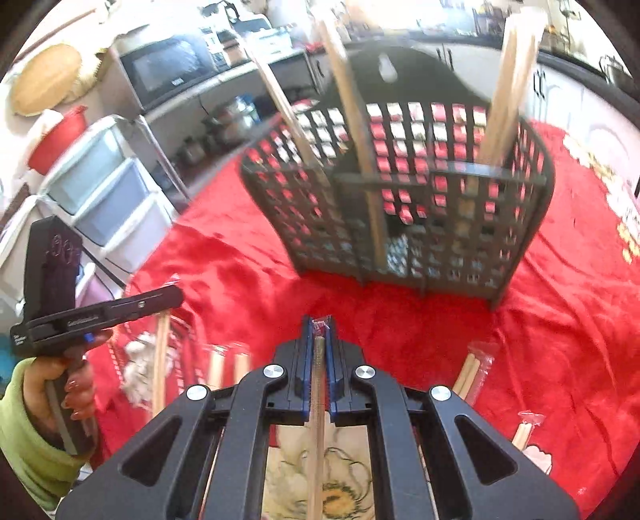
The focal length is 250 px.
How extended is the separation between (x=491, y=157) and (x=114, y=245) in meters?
0.92

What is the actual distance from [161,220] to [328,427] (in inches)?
34.98

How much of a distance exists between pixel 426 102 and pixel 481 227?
0.09 m

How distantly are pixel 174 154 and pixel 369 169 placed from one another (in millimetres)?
1261

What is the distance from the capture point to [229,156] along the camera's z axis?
94.5 centimetres

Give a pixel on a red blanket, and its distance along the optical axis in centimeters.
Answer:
(239, 260), 24.2 centimeters

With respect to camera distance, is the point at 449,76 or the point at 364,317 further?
the point at 364,317

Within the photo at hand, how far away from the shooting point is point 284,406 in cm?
6.6

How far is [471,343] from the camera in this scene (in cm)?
13.6

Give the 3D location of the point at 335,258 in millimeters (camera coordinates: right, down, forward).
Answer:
(13, -4, 188)

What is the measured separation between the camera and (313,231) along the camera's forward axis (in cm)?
17.2

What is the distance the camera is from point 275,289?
0.21m

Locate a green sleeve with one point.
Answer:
(24, 440)

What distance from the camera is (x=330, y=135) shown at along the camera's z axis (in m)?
0.17

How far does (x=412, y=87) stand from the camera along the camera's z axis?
0.395 feet

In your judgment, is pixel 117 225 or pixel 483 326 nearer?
pixel 483 326

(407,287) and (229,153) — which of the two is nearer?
(407,287)

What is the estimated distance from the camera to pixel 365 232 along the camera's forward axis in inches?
5.96

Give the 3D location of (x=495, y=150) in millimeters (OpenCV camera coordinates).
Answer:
(114, -72, 115)
